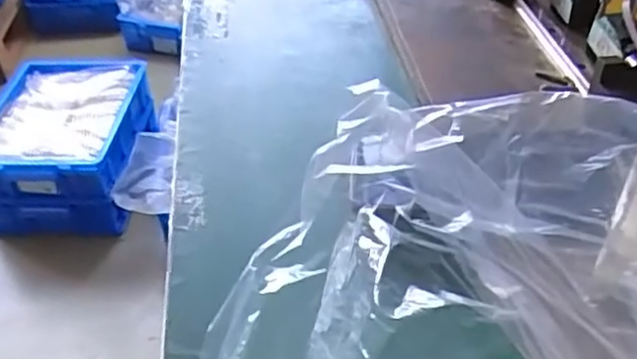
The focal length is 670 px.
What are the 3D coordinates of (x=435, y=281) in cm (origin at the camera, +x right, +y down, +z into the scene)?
(5.2, 4.5, 29.4)

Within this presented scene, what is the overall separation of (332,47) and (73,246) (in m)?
1.098

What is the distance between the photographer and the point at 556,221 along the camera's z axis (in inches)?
12.19

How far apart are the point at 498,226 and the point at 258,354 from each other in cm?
12.9

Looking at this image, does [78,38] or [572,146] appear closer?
[572,146]

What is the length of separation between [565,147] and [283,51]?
344 millimetres

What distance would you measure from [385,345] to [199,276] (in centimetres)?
15.7

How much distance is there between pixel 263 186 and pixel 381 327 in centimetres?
20.3

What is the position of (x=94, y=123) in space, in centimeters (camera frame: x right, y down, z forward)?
(-51.3, -12.8, 155.4)

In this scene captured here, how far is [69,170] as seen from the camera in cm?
142.9

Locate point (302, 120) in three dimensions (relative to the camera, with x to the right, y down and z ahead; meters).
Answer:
(-0.012, -0.045, 0.517)

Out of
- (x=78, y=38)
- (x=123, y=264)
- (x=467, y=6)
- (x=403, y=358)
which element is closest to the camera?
(x=403, y=358)

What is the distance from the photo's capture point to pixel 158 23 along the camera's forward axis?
7.107ft

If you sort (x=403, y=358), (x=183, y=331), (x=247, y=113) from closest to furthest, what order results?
(x=403, y=358), (x=183, y=331), (x=247, y=113)

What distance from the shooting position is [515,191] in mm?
301

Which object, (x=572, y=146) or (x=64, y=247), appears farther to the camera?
(x=64, y=247)

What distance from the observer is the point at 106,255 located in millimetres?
1473

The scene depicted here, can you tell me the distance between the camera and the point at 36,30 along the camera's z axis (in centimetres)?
235.4

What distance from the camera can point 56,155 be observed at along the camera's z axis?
4.715ft

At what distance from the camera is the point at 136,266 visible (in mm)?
1440

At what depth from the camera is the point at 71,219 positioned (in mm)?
1494

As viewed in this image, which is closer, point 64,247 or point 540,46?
point 540,46

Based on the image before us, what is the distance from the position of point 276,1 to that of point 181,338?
419 mm
